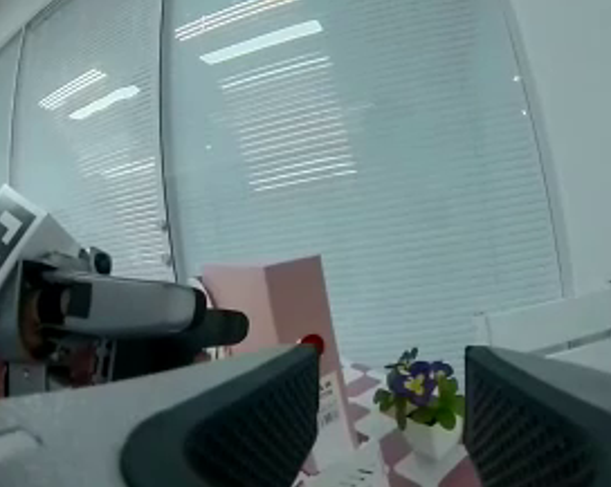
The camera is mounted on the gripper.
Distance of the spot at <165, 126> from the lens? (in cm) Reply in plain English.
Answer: Looking through the camera, the spot at <165, 126> is about 108.1 cm away.
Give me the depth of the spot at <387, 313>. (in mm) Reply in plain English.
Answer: The depth of the spot at <387, 313> is 857 mm.
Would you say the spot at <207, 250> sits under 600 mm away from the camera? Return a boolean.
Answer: False
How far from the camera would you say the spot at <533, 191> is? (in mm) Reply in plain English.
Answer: The camera is separated from the spot at <533, 191> by 681 mm.
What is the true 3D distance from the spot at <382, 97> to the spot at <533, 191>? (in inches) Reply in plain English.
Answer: Measured point to point, the spot at <382, 97> and the spot at <533, 191> are 17.9 in apart.
